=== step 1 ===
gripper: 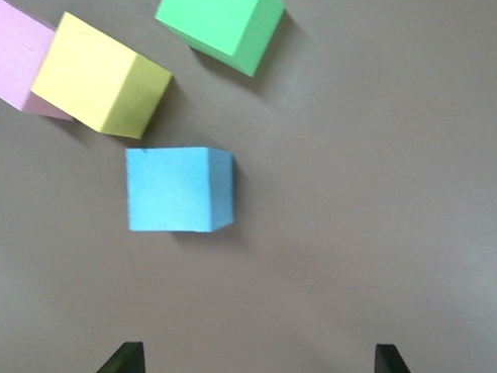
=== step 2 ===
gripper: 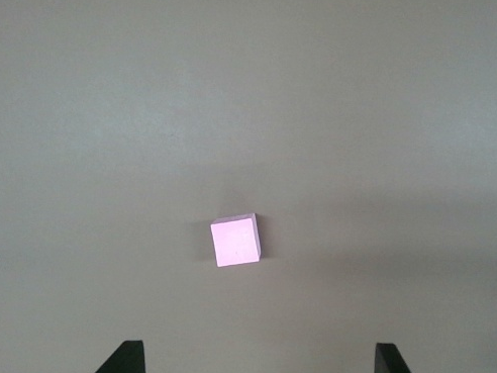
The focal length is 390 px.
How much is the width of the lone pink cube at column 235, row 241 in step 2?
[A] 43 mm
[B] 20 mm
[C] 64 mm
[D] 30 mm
C
